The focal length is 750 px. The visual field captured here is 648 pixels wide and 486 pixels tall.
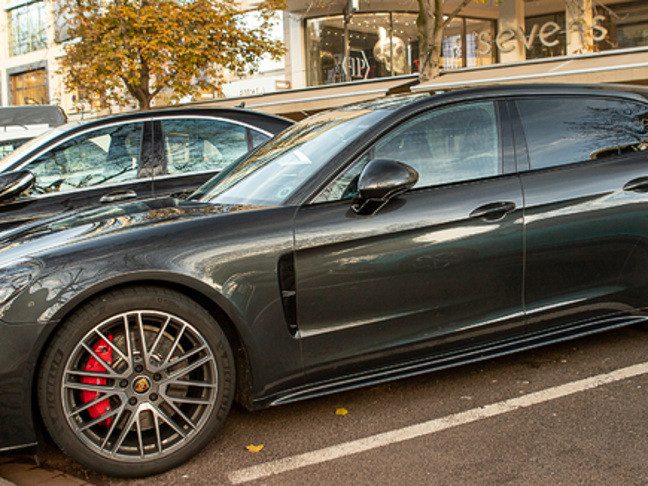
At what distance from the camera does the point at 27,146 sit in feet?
18.2

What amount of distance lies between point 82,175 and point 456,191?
306cm

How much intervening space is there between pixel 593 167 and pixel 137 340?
254 cm

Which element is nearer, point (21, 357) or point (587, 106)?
point (21, 357)

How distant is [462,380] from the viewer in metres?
4.09

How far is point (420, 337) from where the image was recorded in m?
3.57

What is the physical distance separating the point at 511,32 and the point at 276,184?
2124 centimetres

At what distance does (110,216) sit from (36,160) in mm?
2101

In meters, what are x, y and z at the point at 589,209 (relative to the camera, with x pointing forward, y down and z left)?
(3.93, -0.18, -1.40)

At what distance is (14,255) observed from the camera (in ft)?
10.6

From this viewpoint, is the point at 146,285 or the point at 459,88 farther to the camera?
the point at 459,88

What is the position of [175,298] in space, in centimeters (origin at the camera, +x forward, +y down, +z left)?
(319, 23, 62)

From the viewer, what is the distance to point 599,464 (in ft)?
9.76

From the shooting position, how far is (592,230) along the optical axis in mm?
3926

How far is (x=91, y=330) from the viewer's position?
308cm

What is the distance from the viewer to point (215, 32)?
57.7ft

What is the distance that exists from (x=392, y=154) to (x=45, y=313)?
1732 millimetres

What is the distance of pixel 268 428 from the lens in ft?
12.1

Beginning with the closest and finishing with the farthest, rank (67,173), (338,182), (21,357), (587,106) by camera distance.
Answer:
(21,357) < (338,182) < (587,106) < (67,173)

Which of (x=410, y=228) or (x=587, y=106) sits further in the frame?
(x=587, y=106)

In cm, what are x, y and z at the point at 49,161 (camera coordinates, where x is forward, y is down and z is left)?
(547, -59, 197)

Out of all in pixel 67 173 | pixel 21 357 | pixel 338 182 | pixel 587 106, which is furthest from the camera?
pixel 67 173

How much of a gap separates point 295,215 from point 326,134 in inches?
28.8
